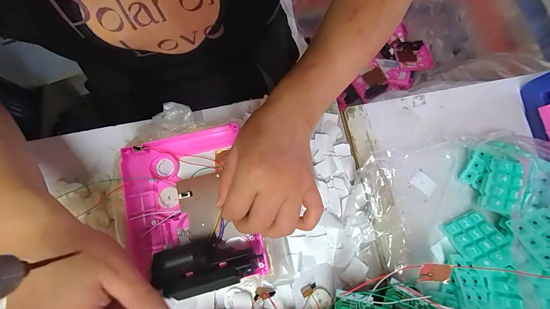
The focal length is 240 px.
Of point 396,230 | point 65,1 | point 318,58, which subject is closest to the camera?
point 65,1

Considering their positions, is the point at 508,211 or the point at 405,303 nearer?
the point at 405,303

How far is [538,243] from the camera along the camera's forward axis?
240 millimetres

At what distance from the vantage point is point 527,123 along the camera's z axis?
314 millimetres

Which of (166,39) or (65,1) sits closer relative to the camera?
(65,1)

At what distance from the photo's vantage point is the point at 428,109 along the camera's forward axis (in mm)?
317

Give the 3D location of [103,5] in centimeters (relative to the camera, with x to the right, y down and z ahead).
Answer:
(-12.8, -11.1, 17.7)

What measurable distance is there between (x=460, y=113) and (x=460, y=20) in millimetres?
912

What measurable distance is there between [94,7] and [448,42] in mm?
1236

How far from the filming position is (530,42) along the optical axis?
0.735 meters

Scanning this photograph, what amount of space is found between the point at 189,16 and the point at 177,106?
0.358 feet

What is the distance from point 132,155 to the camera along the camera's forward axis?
0.269m

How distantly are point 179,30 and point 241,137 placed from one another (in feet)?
0.352

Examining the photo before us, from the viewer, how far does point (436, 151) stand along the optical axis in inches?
11.89

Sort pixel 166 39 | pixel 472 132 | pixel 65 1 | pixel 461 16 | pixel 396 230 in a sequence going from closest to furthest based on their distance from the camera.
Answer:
pixel 65 1
pixel 166 39
pixel 396 230
pixel 472 132
pixel 461 16

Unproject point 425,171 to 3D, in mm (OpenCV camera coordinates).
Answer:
(188, 21, 296)

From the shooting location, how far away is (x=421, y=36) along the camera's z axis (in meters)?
1.049

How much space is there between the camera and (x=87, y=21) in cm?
18.2

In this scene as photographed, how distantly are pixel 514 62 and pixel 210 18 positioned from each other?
0.860 meters

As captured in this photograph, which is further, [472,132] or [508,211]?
[472,132]

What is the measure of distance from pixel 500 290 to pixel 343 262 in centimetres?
15.5

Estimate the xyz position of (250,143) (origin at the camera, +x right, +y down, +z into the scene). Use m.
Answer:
(-0.021, -0.009, 0.207)

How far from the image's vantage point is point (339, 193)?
0.292 metres
